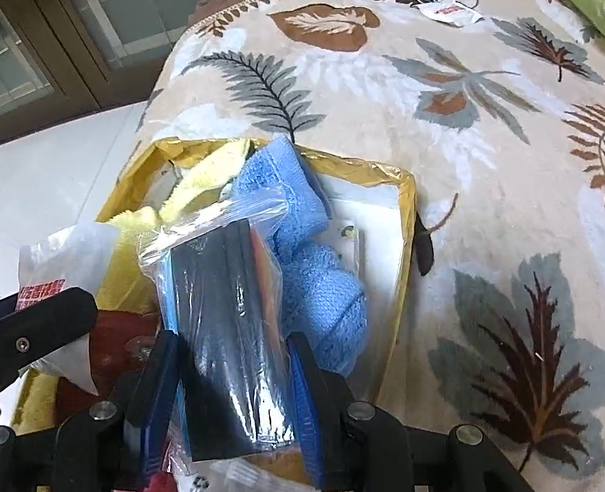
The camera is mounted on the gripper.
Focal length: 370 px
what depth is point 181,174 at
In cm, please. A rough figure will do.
~27 centimeters
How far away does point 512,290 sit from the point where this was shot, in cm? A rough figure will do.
~21 centimeters
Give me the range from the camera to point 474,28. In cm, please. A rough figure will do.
~37 centimeters
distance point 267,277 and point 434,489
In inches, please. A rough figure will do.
~3 inches
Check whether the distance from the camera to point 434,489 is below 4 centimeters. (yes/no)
no
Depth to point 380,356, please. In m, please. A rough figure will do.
~0.17 meters
